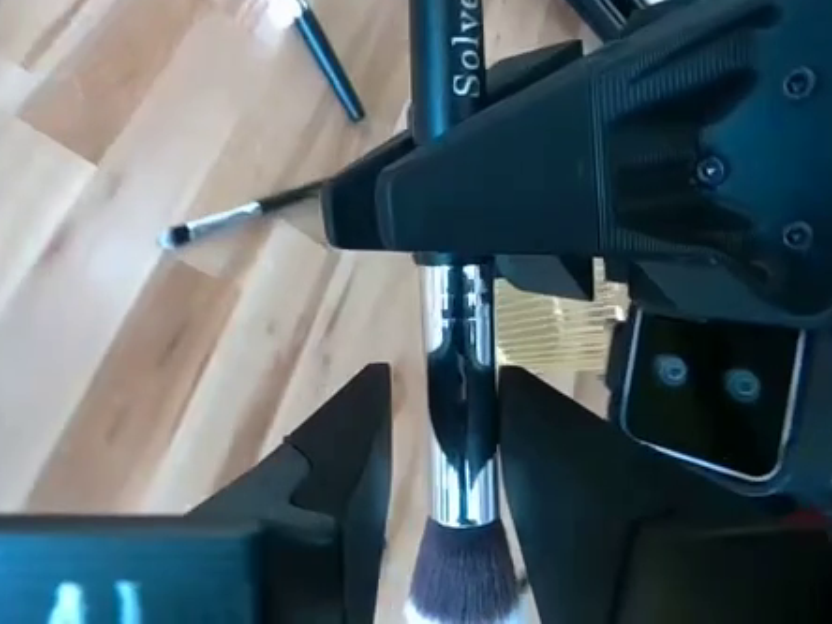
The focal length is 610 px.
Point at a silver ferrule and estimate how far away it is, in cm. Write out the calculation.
Location: (458, 285)
Edge pixels: (456, 267), (466, 525)
Span in the image = √((466 − 456)² + (525 − 267)²) = 258 px
True span ≈ 4.2 cm
Distance from the camera = focal length × true span ÷ span in the image = 610 × 4.2 ÷ 258 = 9.9 cm
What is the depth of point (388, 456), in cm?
9.1
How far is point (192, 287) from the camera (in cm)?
29.9
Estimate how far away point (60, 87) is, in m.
0.275
